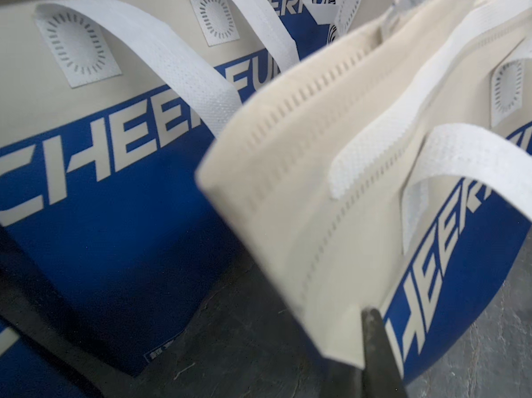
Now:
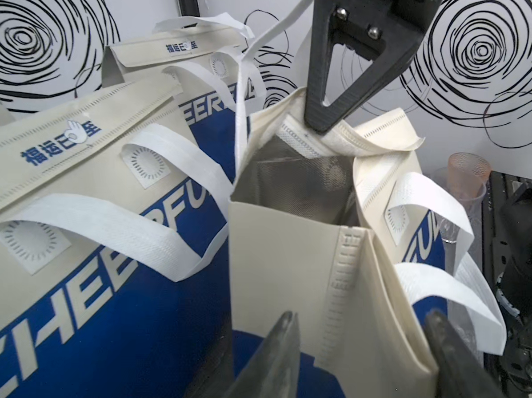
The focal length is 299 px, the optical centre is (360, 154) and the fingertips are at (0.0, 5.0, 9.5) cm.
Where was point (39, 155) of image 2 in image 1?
out of view
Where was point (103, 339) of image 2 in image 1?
[140, 193]
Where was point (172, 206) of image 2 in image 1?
[234, 79]
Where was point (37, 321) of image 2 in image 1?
[72, 144]
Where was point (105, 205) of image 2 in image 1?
[165, 29]
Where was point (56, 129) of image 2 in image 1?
out of view
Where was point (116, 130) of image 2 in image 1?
out of view
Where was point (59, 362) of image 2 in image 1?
[91, 200]
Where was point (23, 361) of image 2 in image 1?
[52, 183]
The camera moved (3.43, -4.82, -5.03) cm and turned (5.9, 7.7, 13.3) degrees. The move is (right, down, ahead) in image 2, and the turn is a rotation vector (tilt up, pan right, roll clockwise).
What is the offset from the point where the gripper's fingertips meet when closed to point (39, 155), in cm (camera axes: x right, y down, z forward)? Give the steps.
In image 1: out of view, so can't triangulate
Depth by eye ≈ 18.6 cm
Right of the camera = (x − centre x) × depth / focal length = (39 − 360) × 18.6 / 299 = -20.0 cm
Down from the camera = (y − centre y) × depth / focal length = (155 − 154) × 18.6 / 299 = 0.1 cm
From the fingertips = (right, down, depth) − fingertips = (-20.0, 0.1, 18.6) − (0.0, 5.0, 9.5) = (-20.0, -4.9, 9.1) cm
Between the fingers? no
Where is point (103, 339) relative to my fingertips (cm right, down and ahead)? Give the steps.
In image 1: (140, 193)
Lens distortion: small, but non-square pixels can throw off triangulation
Depth by eye ≈ 19.7 cm
Right of the camera ≈ -17.0 cm
Down from the camera ≈ 11.5 cm
From the fingertips = (right, down, depth) − fingertips = (-17.0, 11.5, 19.7) − (0.0, 5.0, 9.5) = (-17.0, 6.5, 10.2) cm
Between the fingers? no
